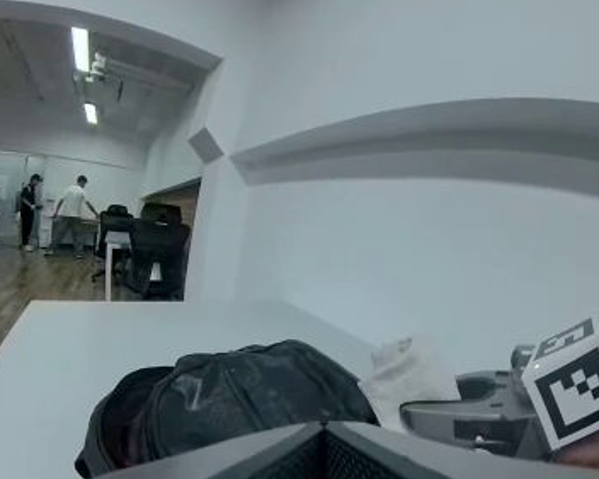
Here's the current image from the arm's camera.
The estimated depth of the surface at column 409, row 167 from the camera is 0.83 metres.
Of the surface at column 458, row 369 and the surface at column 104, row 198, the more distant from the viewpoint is the surface at column 104, row 198.
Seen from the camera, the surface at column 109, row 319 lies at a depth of 0.61 metres.
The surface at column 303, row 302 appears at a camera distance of 1.12 metres.
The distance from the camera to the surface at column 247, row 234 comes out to 1.61 metres.
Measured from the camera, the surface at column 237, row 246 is 1.69 metres away.
